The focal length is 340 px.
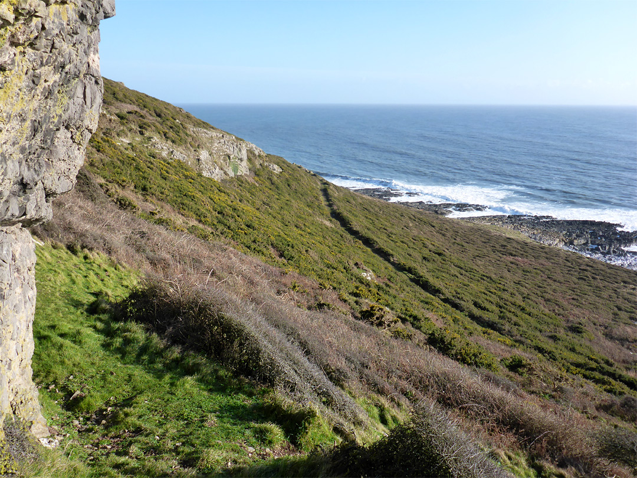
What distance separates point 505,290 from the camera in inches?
1270

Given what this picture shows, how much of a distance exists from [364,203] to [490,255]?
17.7 metres

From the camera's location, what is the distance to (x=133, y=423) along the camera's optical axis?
18.4ft

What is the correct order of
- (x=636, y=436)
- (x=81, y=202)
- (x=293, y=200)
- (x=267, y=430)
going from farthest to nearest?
(x=293, y=200)
(x=81, y=202)
(x=636, y=436)
(x=267, y=430)

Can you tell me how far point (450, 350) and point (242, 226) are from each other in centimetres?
1486

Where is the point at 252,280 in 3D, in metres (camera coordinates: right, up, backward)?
(-2.87, -1.77, -14.81)

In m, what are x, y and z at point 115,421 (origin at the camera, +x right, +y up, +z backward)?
(-3.33, -2.99, -5.62)

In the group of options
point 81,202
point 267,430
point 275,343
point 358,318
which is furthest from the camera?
point 358,318

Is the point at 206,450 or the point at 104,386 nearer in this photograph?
the point at 206,450

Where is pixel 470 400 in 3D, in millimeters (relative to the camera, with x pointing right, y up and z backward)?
(4452, -4729, -10055)

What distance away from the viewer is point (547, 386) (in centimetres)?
1542

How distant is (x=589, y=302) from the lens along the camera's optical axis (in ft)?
108

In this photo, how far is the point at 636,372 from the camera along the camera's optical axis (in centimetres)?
2112

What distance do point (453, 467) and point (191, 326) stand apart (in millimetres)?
6207

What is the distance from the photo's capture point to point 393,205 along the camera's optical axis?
55.4m

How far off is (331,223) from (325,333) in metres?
25.0

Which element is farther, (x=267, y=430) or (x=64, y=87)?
(x=267, y=430)

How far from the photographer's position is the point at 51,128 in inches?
197

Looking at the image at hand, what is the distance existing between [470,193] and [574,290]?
4316 centimetres

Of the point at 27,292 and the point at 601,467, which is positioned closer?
the point at 27,292

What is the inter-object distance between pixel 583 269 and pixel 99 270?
50202 millimetres

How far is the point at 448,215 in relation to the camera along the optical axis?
210 ft

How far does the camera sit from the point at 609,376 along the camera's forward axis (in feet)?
66.2
